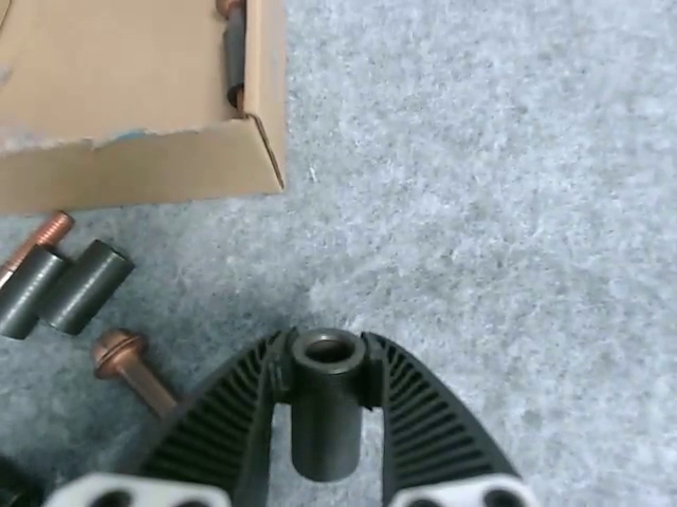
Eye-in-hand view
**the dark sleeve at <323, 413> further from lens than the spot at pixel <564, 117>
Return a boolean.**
False

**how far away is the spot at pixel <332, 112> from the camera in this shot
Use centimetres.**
It's roughly 21.6 centimetres from the lens.

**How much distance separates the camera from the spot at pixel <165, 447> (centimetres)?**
Roughly 8.1 centimetres from the viewpoint.

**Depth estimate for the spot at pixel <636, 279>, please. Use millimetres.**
I'd say 176 millimetres.

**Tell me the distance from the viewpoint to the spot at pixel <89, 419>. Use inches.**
Roughly 6.8 inches from the viewpoint.

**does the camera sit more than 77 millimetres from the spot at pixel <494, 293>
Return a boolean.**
True

